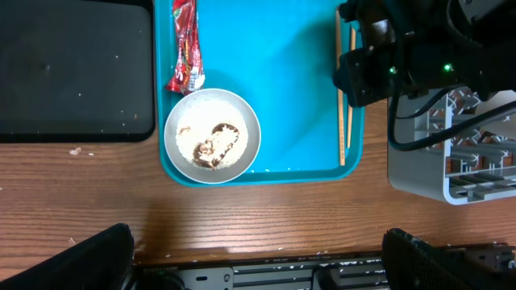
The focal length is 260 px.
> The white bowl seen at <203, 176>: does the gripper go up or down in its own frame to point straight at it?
Down.
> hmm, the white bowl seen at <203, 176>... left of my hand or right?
Left.
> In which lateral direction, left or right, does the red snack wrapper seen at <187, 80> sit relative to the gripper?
Left.
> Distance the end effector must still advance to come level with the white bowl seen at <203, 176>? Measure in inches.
9.0 in.
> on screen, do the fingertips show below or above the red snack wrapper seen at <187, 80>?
Below.
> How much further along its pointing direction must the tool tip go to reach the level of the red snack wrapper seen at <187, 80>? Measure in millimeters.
269 mm.
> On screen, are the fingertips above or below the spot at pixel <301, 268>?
Above.
